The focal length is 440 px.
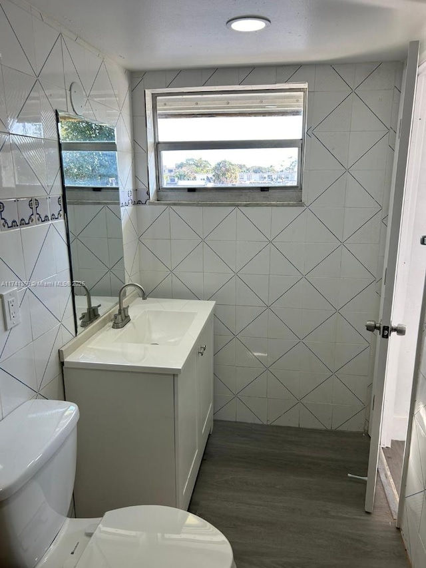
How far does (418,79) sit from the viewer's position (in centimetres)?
216

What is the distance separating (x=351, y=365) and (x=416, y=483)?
93 centimetres

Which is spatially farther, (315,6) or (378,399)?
(378,399)

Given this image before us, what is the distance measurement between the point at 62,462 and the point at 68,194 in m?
1.07

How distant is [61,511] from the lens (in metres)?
1.50

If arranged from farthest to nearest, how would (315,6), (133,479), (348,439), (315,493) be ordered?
(348,439) > (315,493) > (133,479) > (315,6)

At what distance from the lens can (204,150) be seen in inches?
107

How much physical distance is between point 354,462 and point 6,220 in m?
2.19

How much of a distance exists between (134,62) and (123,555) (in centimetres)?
223

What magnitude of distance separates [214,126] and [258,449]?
197 centimetres

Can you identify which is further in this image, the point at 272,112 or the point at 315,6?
the point at 272,112

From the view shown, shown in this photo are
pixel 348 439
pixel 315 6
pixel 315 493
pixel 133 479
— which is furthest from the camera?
pixel 348 439

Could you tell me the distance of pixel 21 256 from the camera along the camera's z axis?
1544 mm

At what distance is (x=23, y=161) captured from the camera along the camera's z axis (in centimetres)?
155

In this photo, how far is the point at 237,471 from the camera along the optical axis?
95.3 inches

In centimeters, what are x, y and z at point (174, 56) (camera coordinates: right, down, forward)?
(-19, -114, 220)

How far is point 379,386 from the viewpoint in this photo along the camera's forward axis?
194cm

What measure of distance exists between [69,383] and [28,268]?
56 centimetres

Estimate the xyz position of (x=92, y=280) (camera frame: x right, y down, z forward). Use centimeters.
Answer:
(-59, -2, 215)

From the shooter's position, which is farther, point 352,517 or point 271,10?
point 352,517

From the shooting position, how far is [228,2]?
4.91ft

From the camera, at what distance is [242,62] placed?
2.35m

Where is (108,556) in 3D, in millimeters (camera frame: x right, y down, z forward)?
(-316, 822, 1328)
